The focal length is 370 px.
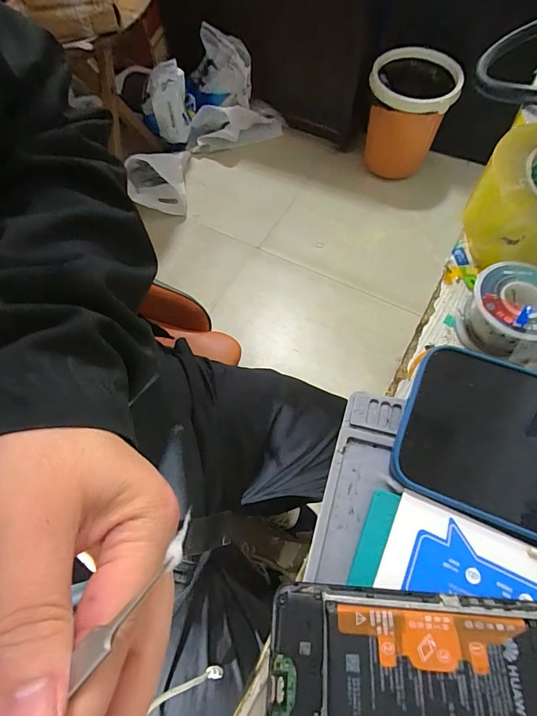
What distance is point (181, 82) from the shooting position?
1.25 meters

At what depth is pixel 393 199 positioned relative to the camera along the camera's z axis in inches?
55.04

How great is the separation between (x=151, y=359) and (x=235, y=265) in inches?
41.14

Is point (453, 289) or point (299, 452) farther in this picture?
point (299, 452)

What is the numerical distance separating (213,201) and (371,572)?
143.4 centimetres

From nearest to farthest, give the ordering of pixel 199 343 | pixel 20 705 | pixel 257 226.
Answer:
pixel 20 705, pixel 199 343, pixel 257 226

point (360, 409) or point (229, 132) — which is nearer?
point (360, 409)

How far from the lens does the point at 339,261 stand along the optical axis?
125.2 centimetres

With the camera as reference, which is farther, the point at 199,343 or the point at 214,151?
the point at 214,151

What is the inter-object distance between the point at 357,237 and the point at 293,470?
3.391 ft

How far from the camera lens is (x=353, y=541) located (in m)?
0.18

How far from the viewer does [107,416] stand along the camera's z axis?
165 millimetres

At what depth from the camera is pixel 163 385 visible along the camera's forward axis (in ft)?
1.39

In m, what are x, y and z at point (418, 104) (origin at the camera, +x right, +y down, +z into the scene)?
(0.481, -0.805, 1.198)

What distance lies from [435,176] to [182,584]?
1.54 m

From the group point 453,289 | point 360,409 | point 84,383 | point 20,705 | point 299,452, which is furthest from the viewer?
point 299,452

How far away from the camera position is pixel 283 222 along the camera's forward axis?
133.1 centimetres

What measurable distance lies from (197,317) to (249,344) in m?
0.49

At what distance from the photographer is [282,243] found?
4.162ft

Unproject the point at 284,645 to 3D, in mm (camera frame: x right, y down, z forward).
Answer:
(7, 120, 152)

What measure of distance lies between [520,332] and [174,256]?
3.780ft

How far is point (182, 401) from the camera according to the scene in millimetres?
425

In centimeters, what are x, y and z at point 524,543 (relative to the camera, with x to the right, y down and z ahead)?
(12.1, 8.7, 17.0)
